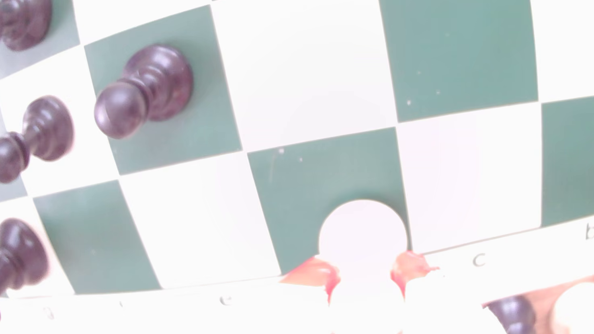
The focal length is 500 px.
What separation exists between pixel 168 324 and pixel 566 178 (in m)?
0.126

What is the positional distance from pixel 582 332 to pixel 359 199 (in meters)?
0.080

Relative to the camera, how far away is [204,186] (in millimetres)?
126

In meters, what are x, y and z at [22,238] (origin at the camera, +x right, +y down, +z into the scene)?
(-0.089, 0.022, 0.130)

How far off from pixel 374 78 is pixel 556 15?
0.049 m

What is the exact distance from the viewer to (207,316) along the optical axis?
14.2cm

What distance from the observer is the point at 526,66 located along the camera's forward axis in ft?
0.359

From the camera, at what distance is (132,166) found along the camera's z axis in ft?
0.412

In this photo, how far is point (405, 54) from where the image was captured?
0.111 meters

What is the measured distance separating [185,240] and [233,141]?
0.107 ft

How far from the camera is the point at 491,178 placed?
121 millimetres

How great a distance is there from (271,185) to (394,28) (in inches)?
1.93

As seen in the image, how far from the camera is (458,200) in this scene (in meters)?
0.123

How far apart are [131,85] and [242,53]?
3.0 centimetres

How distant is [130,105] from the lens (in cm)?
9.3

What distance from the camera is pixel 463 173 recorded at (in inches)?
4.75

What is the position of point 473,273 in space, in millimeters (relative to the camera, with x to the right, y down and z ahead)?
(49, 31, 131)

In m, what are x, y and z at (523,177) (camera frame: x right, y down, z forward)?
(0.059, 0.003, 0.120)
